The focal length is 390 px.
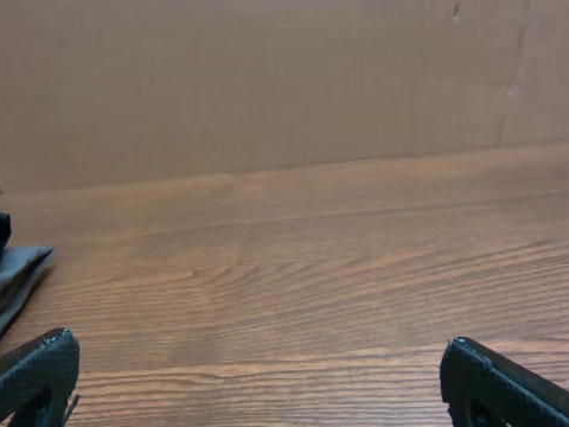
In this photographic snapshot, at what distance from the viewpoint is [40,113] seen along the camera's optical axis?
21.96 inches

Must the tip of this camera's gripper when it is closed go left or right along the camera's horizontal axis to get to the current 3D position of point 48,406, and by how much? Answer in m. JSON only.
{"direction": "left", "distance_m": 0.045}

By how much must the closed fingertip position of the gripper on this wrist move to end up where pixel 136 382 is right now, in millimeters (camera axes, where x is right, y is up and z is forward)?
(-106, -95, 191)

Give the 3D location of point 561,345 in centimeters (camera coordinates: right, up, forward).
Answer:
(20.7, -9.9, 29.6)

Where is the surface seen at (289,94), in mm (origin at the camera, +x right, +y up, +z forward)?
(7, 178, 576)

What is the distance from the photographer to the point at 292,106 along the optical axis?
0.58 metres

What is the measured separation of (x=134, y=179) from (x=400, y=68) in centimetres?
44.6

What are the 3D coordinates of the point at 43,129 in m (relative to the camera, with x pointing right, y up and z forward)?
(-0.372, 0.129, 0.570)

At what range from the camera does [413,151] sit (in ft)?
2.08

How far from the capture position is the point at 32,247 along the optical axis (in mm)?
383

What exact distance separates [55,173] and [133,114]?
170mm

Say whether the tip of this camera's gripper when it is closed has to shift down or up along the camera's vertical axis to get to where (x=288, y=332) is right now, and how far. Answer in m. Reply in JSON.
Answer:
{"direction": "down", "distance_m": 0.065}

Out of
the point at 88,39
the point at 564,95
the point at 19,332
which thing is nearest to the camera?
the point at 19,332

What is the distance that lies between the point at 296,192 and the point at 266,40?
21.8cm

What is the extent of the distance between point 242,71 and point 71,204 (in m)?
0.32

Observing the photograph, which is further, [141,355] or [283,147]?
[283,147]

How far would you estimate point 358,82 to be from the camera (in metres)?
0.58

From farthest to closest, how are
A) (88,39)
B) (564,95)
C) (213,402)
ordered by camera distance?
(564,95) > (88,39) > (213,402)

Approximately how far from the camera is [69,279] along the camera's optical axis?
0.40 m

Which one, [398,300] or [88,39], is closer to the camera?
[398,300]

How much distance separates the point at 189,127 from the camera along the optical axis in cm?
58.6

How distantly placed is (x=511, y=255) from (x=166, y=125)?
0.48m

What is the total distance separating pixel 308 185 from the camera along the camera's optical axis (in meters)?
0.56

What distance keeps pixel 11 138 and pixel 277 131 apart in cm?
41.5

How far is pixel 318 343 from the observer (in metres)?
0.31

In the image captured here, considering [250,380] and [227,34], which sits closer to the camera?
[250,380]

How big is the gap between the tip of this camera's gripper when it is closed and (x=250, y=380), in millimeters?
210
